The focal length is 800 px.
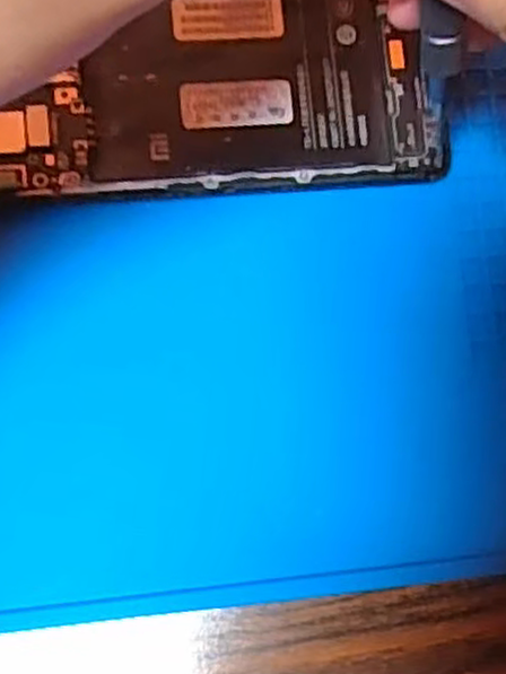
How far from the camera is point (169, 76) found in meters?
0.23

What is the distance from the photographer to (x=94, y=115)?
23.1 centimetres

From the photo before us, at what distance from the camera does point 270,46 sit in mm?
238

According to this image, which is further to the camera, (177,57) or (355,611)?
(177,57)

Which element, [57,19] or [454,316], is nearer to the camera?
[57,19]

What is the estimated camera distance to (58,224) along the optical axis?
228 mm

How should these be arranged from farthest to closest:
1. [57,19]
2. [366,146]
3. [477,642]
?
[366,146]
[477,642]
[57,19]

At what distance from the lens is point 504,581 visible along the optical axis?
215 millimetres

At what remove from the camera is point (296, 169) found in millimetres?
229

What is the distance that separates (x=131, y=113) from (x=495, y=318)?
0.381 ft

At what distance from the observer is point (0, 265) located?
0.23 m

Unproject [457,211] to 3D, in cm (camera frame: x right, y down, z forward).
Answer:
(5.9, -3.6, 23.1)

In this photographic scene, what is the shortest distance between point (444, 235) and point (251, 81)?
0.227 feet

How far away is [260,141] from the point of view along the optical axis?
0.762ft

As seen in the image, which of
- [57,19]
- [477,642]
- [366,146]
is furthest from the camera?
[366,146]

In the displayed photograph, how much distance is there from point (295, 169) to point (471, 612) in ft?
0.43

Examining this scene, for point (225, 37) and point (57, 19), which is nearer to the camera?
point (57, 19)

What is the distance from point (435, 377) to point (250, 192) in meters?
0.07

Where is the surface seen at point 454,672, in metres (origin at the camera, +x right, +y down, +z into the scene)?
(0.055, 0.092, 0.208)

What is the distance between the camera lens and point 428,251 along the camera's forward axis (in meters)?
0.23

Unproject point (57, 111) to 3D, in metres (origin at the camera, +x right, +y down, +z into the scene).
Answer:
(-0.051, -0.059, 0.229)

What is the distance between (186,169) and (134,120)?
2.0 centimetres

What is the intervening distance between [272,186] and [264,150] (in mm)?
10
